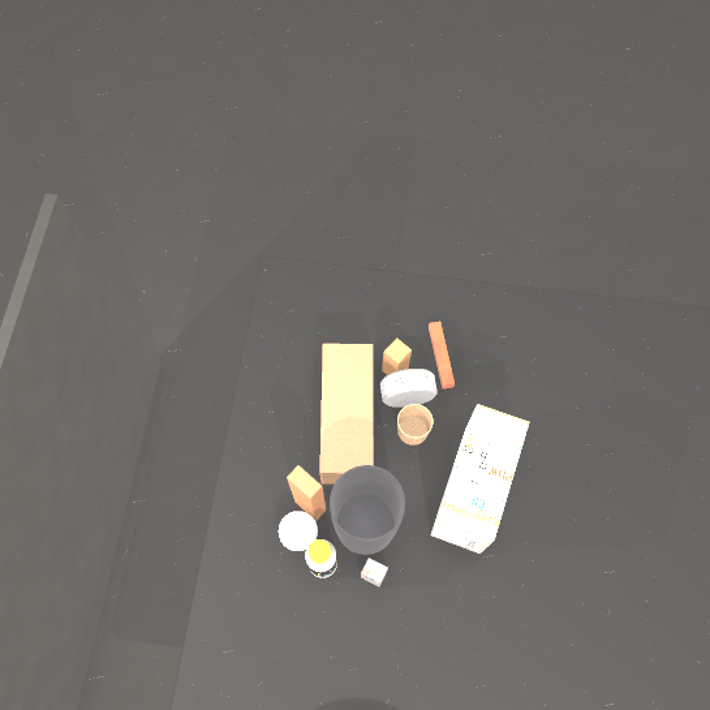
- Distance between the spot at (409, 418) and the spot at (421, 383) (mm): 86
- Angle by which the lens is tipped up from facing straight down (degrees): 22
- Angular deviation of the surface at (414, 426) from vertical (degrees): 89
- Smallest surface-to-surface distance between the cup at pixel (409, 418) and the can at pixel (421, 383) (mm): 11
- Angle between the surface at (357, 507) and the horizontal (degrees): 0
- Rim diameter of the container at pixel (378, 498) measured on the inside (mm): 93
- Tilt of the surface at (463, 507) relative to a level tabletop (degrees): 0
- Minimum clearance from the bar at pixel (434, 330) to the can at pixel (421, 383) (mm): 21
